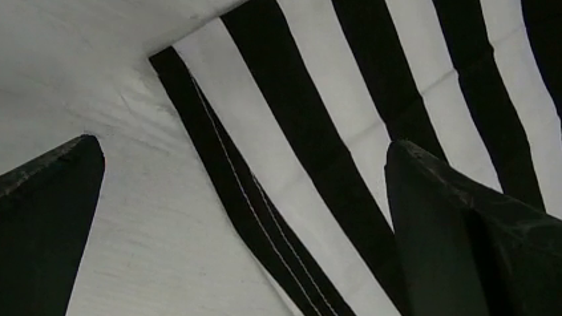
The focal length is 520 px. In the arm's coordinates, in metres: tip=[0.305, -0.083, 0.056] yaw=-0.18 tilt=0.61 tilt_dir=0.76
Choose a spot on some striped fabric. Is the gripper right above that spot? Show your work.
Striped fabric: pixel (506, 28)
Going straight down, the gripper lands at: (200, 97)
Error right in the image ≈ 0.135 m
Error up in the image ≈ 0.011 m
Image right, in the arm's axes = (cos(yaw), sin(yaw)) = (cos(-0.18), sin(-0.18)) = (0.984, -0.179)
Image up, in the arm's axes = (-sin(yaw), cos(yaw)) = (0.179, 0.984)
Move = error right * image right + error up * image up = 0.135 * (0.984, -0.179) + 0.011 * (0.179, 0.984) = (0.135, -0.013) m
Goal = tip + move = (0.305, -0.083) + (0.135, -0.013) = (0.440, -0.096) m
Distance to move = sqrt(0.135^2 + (-0.013)^2) = 0.136 m
Lined up (within 0.02 m)? 0.136 >= 0.02, so no
